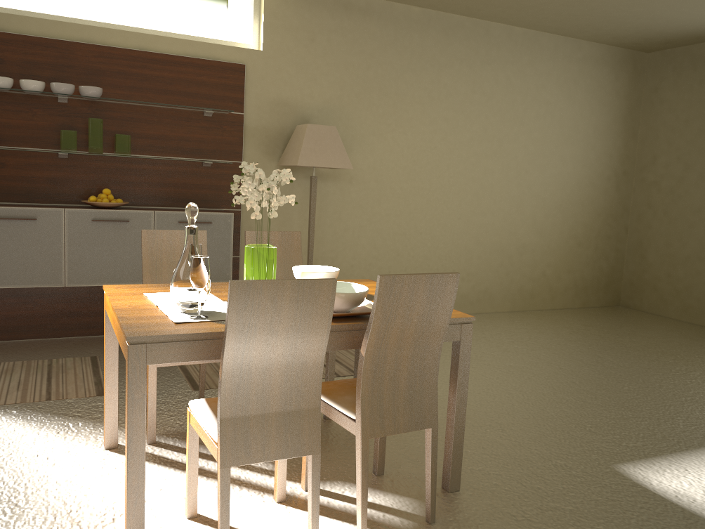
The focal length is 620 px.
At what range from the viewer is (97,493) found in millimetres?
2580

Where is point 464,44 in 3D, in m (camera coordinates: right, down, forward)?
(1.11, -2.17, 6.14)

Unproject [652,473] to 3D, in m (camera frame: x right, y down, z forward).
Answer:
(1.47, 1.02, 3.05)

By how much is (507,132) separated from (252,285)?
5.19 meters

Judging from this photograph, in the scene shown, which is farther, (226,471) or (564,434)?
(564,434)

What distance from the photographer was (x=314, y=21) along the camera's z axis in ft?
17.8

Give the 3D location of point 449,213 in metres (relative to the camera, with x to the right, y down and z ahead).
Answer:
(0.99, -0.52, 6.34)

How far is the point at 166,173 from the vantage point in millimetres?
5042

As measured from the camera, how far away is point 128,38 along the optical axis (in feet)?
15.8

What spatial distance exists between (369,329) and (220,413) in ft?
1.93

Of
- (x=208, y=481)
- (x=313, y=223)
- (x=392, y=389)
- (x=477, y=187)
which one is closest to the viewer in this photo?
(x=392, y=389)

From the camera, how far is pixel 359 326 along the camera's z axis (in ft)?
7.95

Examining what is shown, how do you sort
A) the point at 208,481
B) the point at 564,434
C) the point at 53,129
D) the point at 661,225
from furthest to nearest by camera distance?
1. the point at 661,225
2. the point at 53,129
3. the point at 564,434
4. the point at 208,481

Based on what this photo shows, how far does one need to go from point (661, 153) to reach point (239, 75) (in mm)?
4850

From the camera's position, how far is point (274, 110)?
540cm

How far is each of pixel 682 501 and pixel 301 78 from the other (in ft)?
14.0

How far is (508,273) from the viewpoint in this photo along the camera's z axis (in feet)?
22.3

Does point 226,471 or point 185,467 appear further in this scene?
point 185,467

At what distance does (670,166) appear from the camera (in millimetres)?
6983

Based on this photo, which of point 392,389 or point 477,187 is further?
point 477,187

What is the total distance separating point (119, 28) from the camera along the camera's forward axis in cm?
487

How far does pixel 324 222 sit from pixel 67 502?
3.63 m

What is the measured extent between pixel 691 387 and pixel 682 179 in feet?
10.6
